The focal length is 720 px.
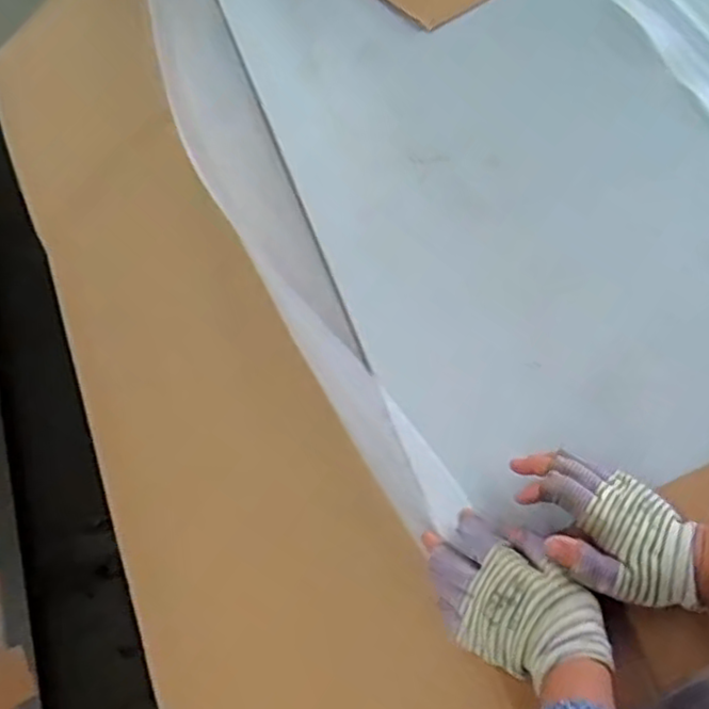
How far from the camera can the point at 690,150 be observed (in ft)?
2.456

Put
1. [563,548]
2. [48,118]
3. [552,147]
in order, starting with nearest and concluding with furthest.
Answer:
1. [563,548]
2. [552,147]
3. [48,118]

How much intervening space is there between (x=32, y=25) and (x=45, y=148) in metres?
0.239

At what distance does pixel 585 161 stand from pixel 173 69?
512 mm

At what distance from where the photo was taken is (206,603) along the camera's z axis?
0.809 metres

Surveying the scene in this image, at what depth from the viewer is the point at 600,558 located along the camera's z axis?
1.586ft

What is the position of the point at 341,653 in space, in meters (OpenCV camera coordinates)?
(-0.008, 0.292, 0.721)

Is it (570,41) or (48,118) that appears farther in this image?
(48,118)

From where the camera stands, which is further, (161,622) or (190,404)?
(190,404)

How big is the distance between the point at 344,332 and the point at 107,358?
50.2 cm

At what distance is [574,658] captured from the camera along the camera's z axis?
450 millimetres

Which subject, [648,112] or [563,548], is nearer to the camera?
[563,548]

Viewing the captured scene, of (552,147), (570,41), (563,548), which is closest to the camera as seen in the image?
(563,548)

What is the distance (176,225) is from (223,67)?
0.826 feet

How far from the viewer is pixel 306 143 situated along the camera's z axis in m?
0.821

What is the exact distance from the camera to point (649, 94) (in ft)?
2.646

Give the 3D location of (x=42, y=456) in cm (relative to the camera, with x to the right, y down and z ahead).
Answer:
(-62.9, 21.0, 163.0)

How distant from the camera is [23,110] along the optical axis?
1280 mm

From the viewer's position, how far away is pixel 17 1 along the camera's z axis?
247.4cm

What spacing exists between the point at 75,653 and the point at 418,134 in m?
1.197

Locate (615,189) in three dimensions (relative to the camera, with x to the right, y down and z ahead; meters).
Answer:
(0.285, -0.181, 0.742)

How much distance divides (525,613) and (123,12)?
1170 mm

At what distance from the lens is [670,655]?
499 millimetres
